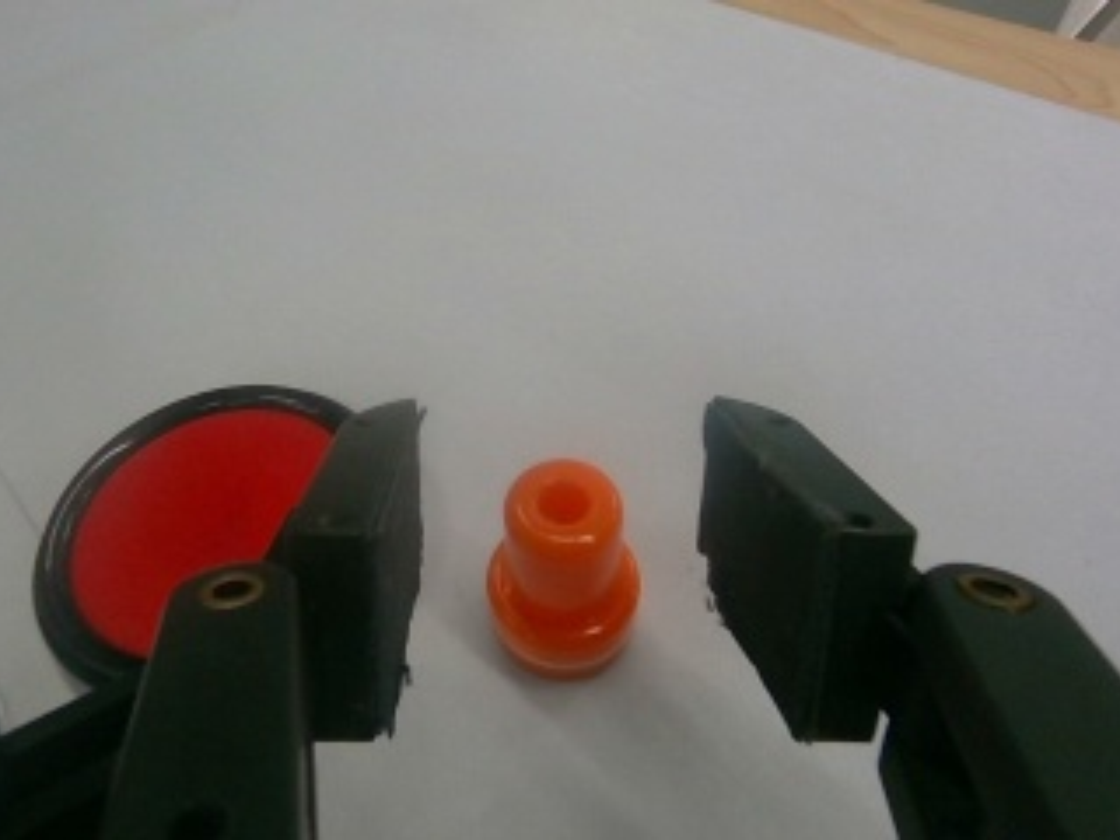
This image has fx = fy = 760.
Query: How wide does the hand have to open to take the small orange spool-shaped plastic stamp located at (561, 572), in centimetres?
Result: About 2.5 centimetres.
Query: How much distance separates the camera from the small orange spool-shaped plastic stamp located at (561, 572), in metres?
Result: About 0.113 metres.
